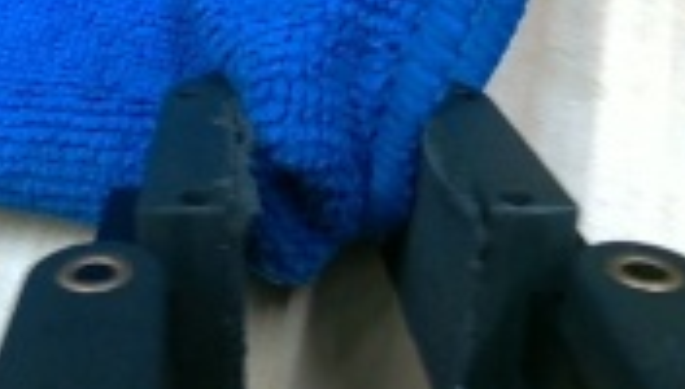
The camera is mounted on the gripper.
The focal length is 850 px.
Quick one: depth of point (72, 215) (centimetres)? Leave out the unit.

9.9

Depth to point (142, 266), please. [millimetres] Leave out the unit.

72

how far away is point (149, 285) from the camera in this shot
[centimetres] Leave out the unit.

7.0

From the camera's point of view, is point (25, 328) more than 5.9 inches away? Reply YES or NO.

NO.

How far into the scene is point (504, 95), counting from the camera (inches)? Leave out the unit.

4.7

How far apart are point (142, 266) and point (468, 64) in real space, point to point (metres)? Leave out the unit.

0.051

